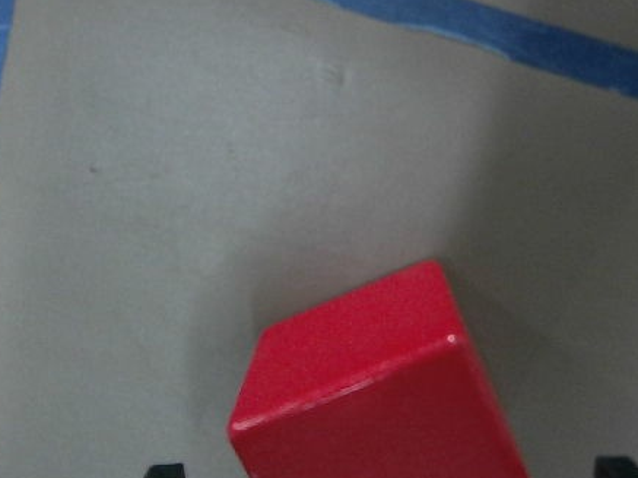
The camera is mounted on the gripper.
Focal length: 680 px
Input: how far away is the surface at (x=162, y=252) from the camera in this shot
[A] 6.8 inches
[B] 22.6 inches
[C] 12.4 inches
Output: [A]
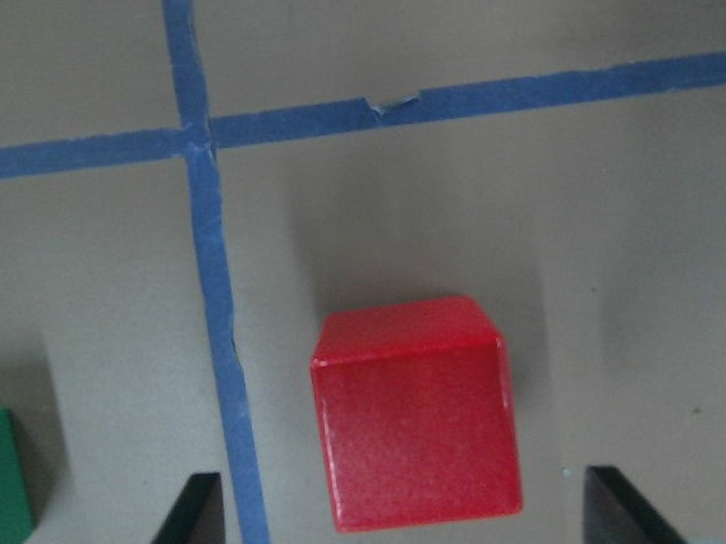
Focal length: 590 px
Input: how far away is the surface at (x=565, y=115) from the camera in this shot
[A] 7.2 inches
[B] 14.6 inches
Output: [A]
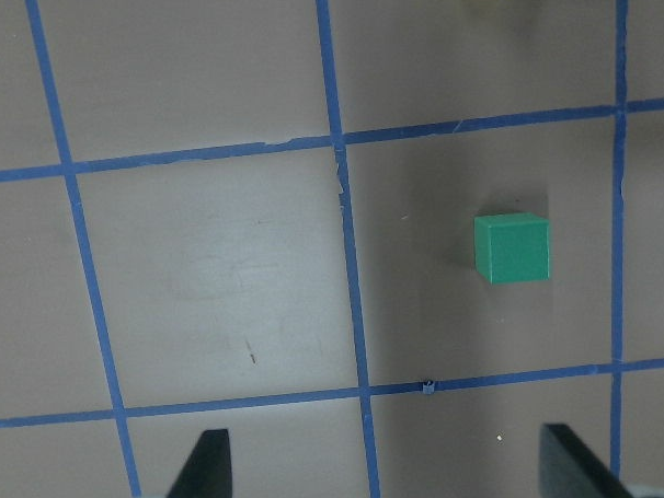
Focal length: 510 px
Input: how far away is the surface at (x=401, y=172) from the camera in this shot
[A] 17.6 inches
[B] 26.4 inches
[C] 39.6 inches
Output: [A]
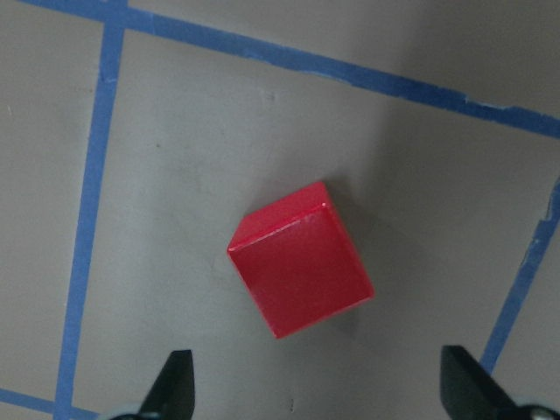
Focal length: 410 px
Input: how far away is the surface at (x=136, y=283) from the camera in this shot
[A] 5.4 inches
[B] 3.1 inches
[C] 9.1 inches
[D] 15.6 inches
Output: [C]
